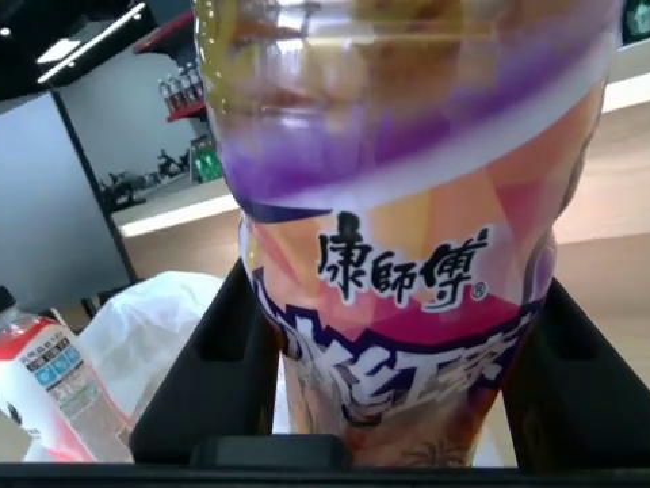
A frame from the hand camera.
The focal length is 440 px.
**Question:** I'm checking: the tea bottle @ 400,204 further than 40 mm from the camera? Format: JSON
**Answer:** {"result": true}

**Question:** Can you tell how far point 595,342 is from the camera? In millimeters, please. Format: JSON
**Answer:** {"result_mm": 80}

**Question:** Say the depth of point 209,410. In millimeters, please. Format: JSON
**Answer:** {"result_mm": 72}

**Question:** What's the range from the camera to point 194,290? In millimeters, please. Format: JSON
**Answer:** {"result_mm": 438}

**Question:** Is the distance from the camera to point 69,255 smaller than the distance from the camera to point 207,408? Format: JSON
**Answer:** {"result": false}

**Question:** I want to know how far point 167,393 is from the camera. In millimeters, please. Format: JSON
**Answer:** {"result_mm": 74}

**Question:** How far away from the viewer does point 612,407 sit? In millimeters, please. Format: JSON
**Answer:** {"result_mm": 67}

